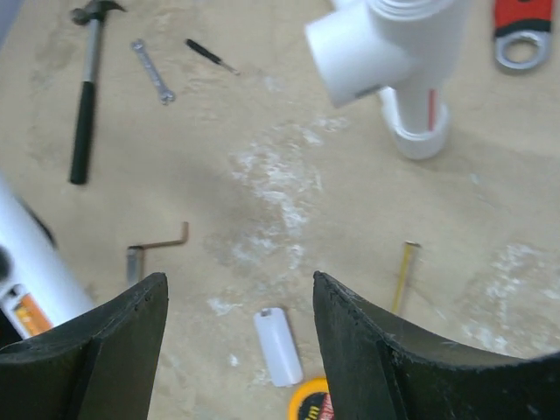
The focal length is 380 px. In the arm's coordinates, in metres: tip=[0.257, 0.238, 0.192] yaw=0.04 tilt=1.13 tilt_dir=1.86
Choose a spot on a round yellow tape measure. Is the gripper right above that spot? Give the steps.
Round yellow tape measure: pixel (311, 398)
Going straight down, the gripper lands at: (341, 298)
Error right in the picture: about -0.021 m
Error up in the picture: about -0.071 m
Picture right, in the arm's axes = (cos(yaw), sin(yaw)) = (cos(0.04), sin(0.04)) = (0.999, 0.040)
Picture up, in the arm's axes = (-sin(yaw), cos(yaw)) = (-0.040, 0.999)
Move = error right * picture right + error up * picture up = -0.021 * (0.999, 0.040) + (-0.071) * (-0.040, 0.999) = (-0.018, -0.072) m
Goal = tip + move = (0.257, 0.238) + (-0.018, -0.072) = (0.239, 0.166) m
Distance to move = sqrt((-0.018)^2 + (-0.072)^2) = 0.074 m
Lined up (within 0.02 m)? 0.074 >= 0.02, so no
